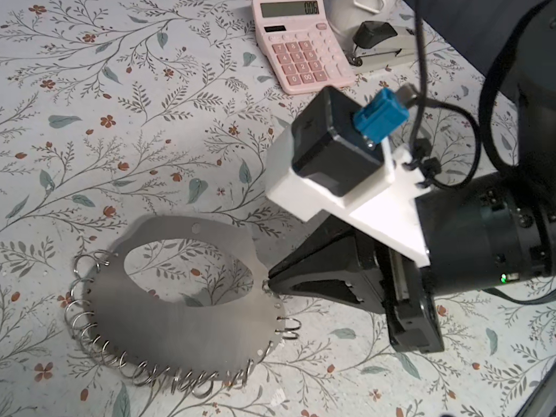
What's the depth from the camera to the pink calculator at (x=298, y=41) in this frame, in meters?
0.528 m

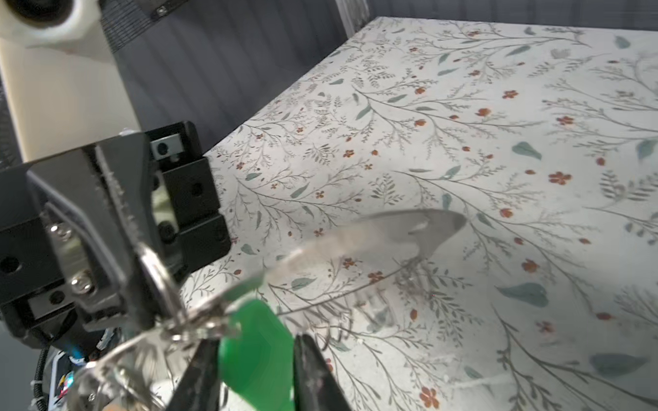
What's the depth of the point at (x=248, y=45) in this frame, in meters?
0.691 m

